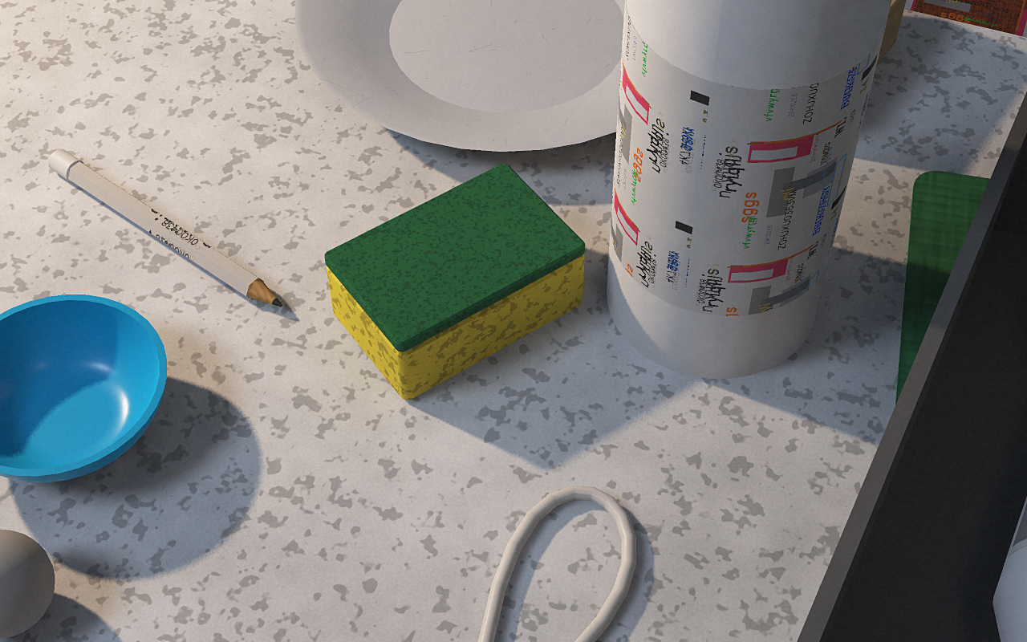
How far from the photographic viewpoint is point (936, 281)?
624mm

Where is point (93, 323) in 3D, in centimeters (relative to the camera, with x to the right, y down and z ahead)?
(-16.8, 0.1, 59.1)

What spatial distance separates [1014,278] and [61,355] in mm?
394

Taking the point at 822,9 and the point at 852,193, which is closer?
the point at 822,9

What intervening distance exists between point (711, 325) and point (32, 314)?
0.267 metres

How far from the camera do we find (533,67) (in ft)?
2.319

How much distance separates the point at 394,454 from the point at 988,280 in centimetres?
25.9

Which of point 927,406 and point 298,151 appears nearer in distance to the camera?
point 927,406

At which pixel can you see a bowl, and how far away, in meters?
[75, 385], 0.590 meters

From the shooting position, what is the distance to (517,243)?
1.935 feet

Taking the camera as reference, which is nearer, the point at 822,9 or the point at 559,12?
the point at 822,9

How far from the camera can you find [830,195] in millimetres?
530

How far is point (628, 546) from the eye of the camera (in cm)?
54.0

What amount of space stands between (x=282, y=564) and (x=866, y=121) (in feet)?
1.116

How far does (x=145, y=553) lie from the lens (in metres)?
0.546

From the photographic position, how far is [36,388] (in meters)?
0.589

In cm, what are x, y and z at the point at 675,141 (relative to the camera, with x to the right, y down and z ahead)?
(5.5, -6.1, 50.5)

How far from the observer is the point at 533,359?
0.601 meters
